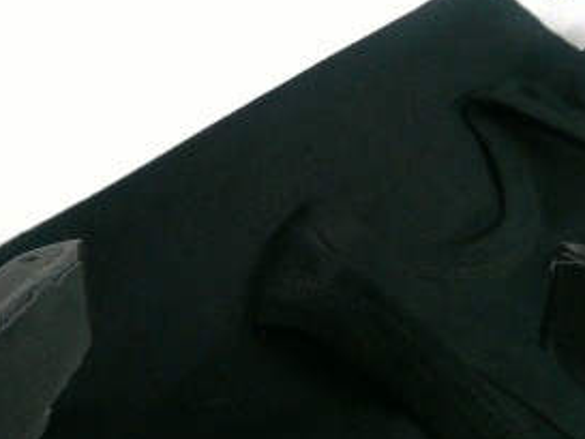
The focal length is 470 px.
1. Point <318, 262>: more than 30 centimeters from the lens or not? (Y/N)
N
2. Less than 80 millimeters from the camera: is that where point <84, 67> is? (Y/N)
N
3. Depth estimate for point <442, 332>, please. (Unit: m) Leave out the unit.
0.16
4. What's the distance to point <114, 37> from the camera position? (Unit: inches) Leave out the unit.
7
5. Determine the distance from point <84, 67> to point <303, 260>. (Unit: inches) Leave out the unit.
4
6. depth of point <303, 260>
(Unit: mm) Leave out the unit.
156
